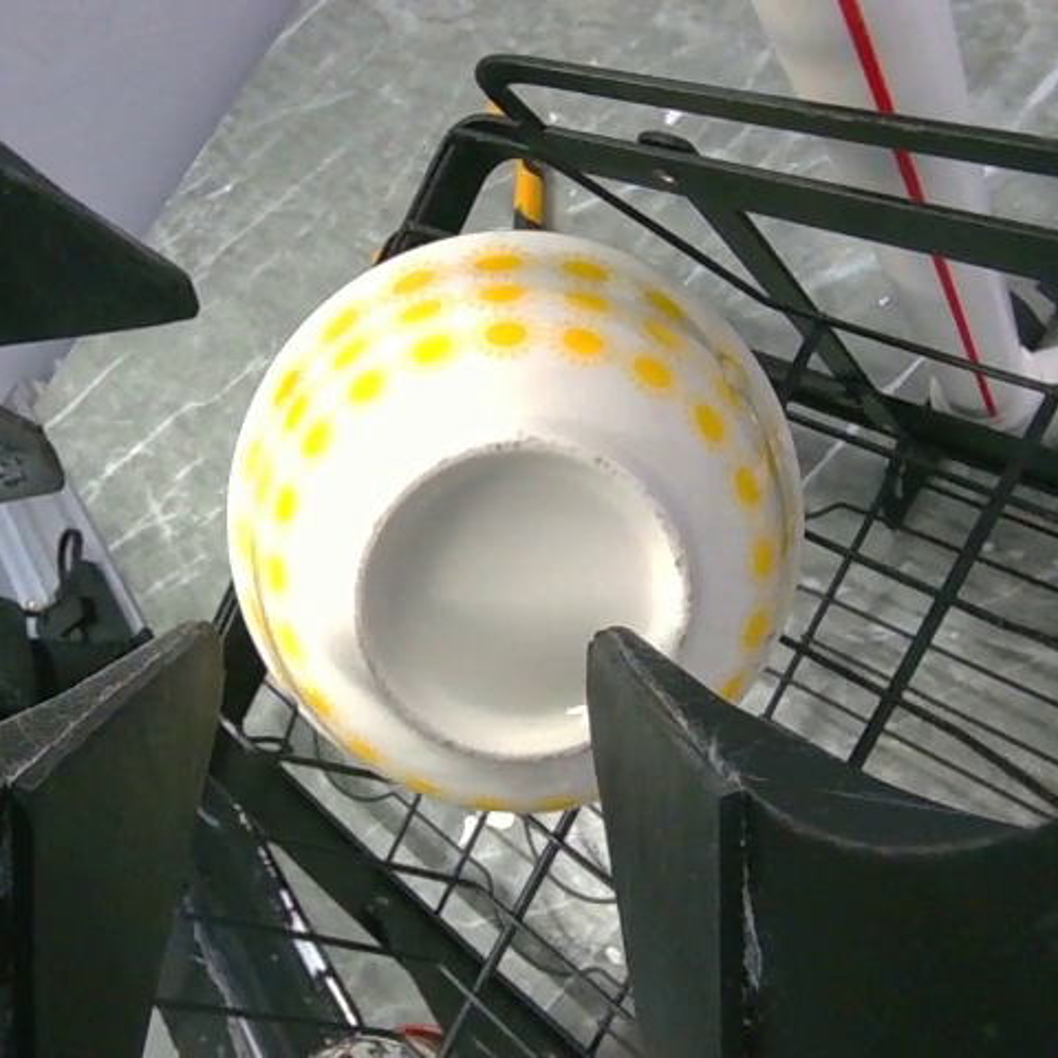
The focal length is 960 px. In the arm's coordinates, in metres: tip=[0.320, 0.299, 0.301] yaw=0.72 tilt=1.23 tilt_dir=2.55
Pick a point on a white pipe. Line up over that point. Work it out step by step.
White pipe: pixel (867, 54)
Spot straight below the gripper: (406, 645)
Gap right in the picture ≈ 0.075 m
Gap up in the picture ≈ 0.082 m
Picture right, in the arm's axes = (cos(yaw), sin(yaw)) = (cos(0.72), sin(0.72)) = (0.752, 0.659)
Picture up, in the arm's axes = (-sin(yaw), cos(yaw)) = (-0.659, 0.752)
Move = gap right × picture right + gap up × picture up = 0.075 × (0.752, 0.659) + 0.082 × (-0.659, 0.752) = (0.002, 0.111) m
Goal = tip + move = (0.320, 0.299) + (0.002, 0.111) = (0.322, 0.410) m
Length of the move = √(0.002² + 0.111²) = 0.111 m
Lined up before moving (within 0.02 m)? 0.111 ≥ 0.02, so no
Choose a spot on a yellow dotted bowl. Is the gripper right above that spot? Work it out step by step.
Yellow dotted bowl: pixel (516, 472)
Spot straight below the gripper: (406, 645)
Gap right in the picture ≈ 0.020 m
Gap up in the picture ≈ 0.025 m
Picture right, in the arm's axes = (cos(yaw), sin(yaw)) = (cos(0.72), sin(0.72)) = (0.752, 0.659)
Picture up, in the arm's axes = (-sin(yaw), cos(yaw)) = (-0.659, 0.752)
Move = gap right × picture right + gap up × picture up = 0.020 × (0.752, 0.659) + 0.025 × (-0.659, 0.752) = (-0.001, 0.032) m
Goal = tip + move = (0.320, 0.299) + (-0.001, 0.032) = (0.319, 0.331) m
Length of the move = √((-0.001)² + 0.032²) = 0.032 m
Lined up (within 0.02 m)? 0.032 ≥ 0.02, so no
